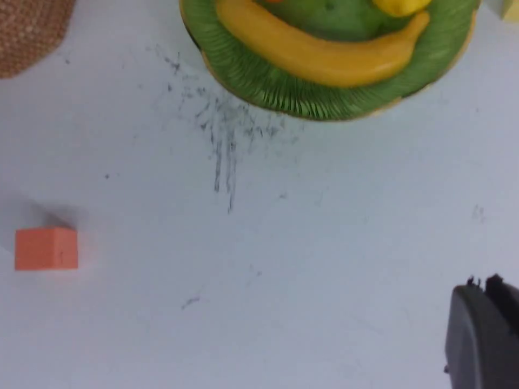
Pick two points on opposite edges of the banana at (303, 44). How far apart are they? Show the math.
Physical size ≈ 13.9 cm
Edges: (240, 40), (413, 51)
Size in the image = √((413 - 240)² + (51 - 40)²) = 173 px
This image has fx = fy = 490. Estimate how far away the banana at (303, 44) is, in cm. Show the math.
Distance = focal length · physical size / size in the image = 490 · 13.9 / 173 = 39.4 cm
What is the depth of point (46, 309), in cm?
43.1
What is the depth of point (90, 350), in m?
0.42
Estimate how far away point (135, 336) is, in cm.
41.8
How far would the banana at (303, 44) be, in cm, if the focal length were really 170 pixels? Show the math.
Distance = focal length · physical size / size in the image = 170 · 13.9 / 173 = 13.7 cm
